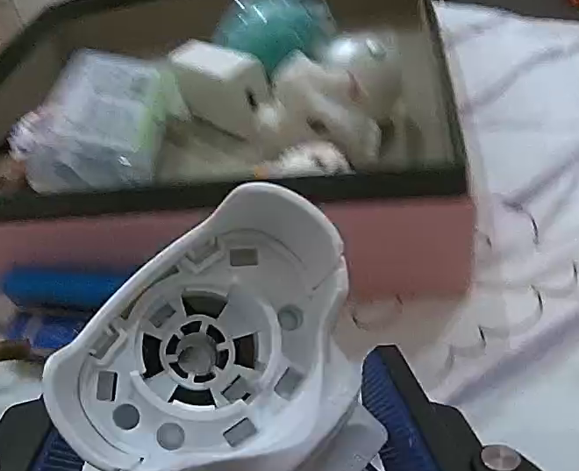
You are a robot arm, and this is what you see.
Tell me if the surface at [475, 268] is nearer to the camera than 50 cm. yes
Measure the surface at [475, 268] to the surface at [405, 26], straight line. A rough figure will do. Somewhere around 20 cm.
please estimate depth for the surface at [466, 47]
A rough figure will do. Its depth is about 30 cm.
